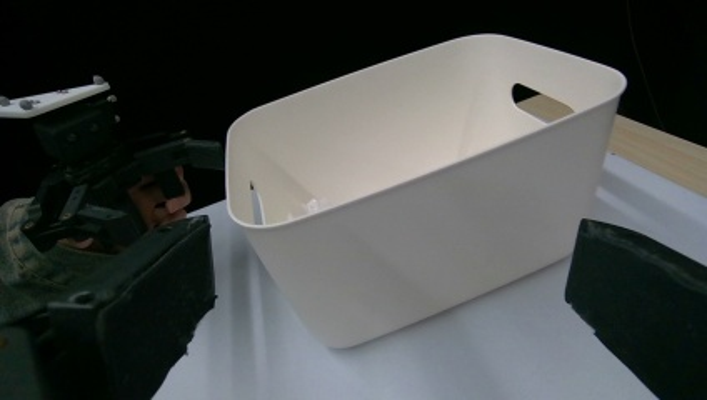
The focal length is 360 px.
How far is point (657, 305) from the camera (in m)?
0.065
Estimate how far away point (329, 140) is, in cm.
36.9
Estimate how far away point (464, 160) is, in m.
0.197
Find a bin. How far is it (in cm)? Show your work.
Position in the image: (434, 192)
Edge pixels: (253, 246), (614, 111)
Apparent span = √((614 − 253)² + (246 − 111)²) = 385 px
Actual span ≈ 22.5 cm
Depth = focal length × actual span ÷ apparent span = 360 × 22.5 ÷ 385 = 21.0 cm
